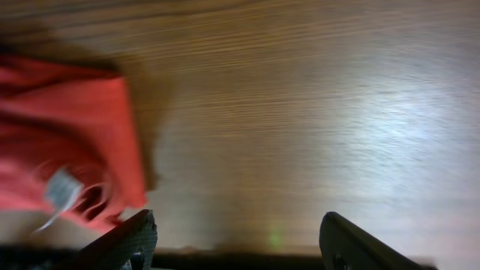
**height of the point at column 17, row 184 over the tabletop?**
Relative to the tabletop, the height of the point at column 17, row 184 is 2.5 inches.

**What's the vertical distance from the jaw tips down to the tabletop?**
To bring its tips level with the tabletop, the hand must descend 4.8 inches.

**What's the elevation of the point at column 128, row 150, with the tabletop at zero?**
The point at column 128, row 150 is 0.6 inches above the tabletop.

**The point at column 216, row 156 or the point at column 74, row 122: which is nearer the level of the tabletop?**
The one that's lower is the point at column 216, row 156.

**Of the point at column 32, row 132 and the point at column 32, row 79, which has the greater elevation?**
The one that's higher is the point at column 32, row 132.

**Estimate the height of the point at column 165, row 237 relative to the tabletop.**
Relative to the tabletop, the height of the point at column 165, row 237 is 0.0 inches.

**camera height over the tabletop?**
The lens's height over the tabletop is 7.1 inches.

